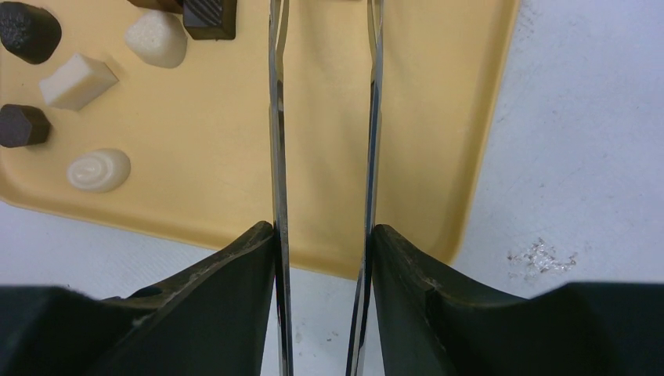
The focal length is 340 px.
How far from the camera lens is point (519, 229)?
19.6cm

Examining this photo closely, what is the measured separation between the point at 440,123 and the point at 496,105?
3.2 centimetres

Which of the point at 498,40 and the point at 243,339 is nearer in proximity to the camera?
the point at 243,339

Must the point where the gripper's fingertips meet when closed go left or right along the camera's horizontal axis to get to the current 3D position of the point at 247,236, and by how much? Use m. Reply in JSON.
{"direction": "left", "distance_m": 0.026}

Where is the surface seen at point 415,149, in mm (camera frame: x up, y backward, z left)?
(22, -194, -49)

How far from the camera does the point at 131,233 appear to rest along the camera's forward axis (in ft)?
0.739

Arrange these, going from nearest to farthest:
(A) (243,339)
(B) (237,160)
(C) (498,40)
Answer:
1. (A) (243,339)
2. (C) (498,40)
3. (B) (237,160)

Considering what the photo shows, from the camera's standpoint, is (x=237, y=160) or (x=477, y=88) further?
(x=237, y=160)

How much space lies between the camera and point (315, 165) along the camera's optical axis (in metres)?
0.202

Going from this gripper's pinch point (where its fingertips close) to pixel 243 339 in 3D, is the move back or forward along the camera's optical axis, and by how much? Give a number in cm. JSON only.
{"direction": "back", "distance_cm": 5.6}

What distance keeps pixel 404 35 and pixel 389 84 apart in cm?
2.7

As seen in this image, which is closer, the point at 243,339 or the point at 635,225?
the point at 243,339

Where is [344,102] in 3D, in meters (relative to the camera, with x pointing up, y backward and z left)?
(0.049, -0.195, -0.009)

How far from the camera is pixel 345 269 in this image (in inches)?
8.11

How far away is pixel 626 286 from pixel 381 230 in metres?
0.095

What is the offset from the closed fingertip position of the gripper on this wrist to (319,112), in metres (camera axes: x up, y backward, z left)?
(0.062, -0.048, 0.003)

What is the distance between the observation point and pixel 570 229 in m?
0.192

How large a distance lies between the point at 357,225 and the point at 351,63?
0.306ft

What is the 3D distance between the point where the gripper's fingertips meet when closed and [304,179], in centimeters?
6.0

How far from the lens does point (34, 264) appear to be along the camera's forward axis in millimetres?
237

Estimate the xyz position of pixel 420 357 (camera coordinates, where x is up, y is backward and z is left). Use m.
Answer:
(-0.037, -0.073, -0.020)

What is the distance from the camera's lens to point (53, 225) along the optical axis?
23.1 cm

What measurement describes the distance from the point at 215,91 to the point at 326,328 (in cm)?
16.3

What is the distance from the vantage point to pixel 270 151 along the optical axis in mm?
204

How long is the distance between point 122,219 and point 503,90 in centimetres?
24.4

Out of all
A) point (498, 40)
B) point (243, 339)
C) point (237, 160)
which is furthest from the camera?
point (237, 160)

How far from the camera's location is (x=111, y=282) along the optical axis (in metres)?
0.232
